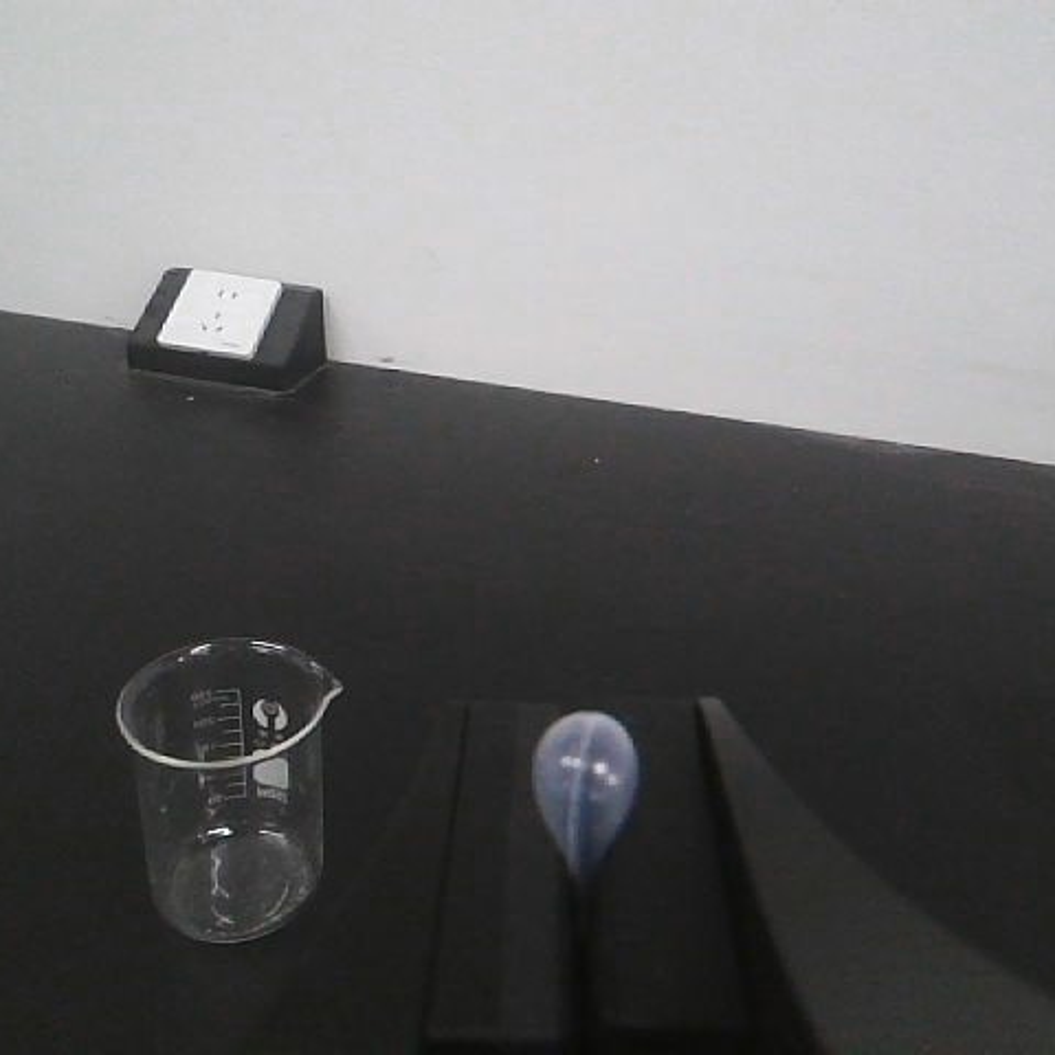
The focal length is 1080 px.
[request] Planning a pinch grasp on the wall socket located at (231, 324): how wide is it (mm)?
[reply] 86 mm
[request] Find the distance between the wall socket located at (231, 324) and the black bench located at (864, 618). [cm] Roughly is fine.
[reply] 59 cm
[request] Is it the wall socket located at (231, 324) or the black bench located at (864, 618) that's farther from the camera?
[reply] The wall socket
